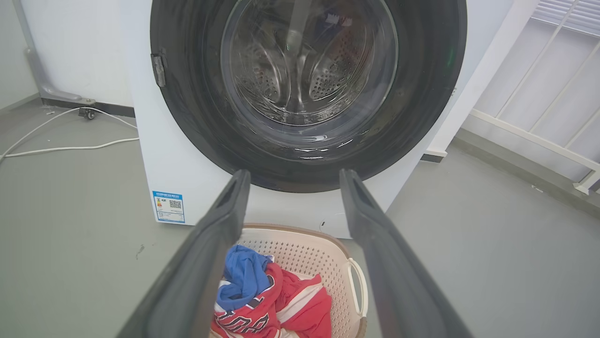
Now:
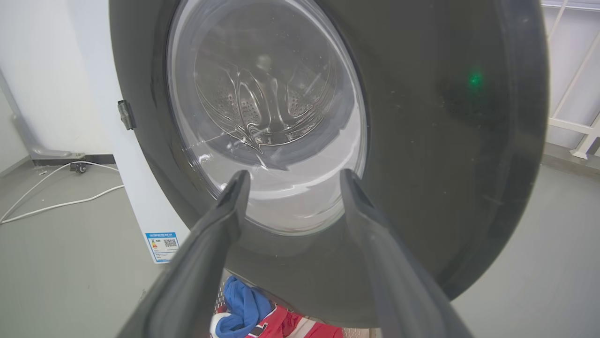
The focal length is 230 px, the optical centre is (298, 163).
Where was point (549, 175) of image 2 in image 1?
[547, 203]
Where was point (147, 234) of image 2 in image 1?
[154, 192]
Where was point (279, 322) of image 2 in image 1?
[273, 298]
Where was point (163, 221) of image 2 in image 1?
[173, 182]
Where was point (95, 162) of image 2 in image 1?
[105, 111]
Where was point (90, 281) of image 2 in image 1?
[90, 229]
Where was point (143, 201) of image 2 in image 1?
[156, 159]
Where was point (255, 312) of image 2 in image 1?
[254, 285]
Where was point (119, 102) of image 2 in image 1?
[152, 55]
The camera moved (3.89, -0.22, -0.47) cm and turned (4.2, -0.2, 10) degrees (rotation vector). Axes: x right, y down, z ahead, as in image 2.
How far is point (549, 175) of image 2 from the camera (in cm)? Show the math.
In image 1: (547, 203)
Lens distortion: too large to triangulate
Depth by eye ≈ 117.5 cm
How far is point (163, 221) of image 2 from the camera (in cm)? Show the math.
In image 1: (173, 182)
Lens distortion: small
With the camera's turn undone = (173, 182) rotated by (-4.2, 0.2, -10) degrees = (179, 221)
Parallax in x = 179 - 163 = 16 px
Pixels from centre = 179 - 298 = -119 px
Depth = (focal length * move right - pixels from centre * move ahead) / parallax = (230 * 3.89 - (-119) * (-0.47)) / 16 = (894.7 - 55.93) / 16 = 838.77 / 16 = 52.4 cm
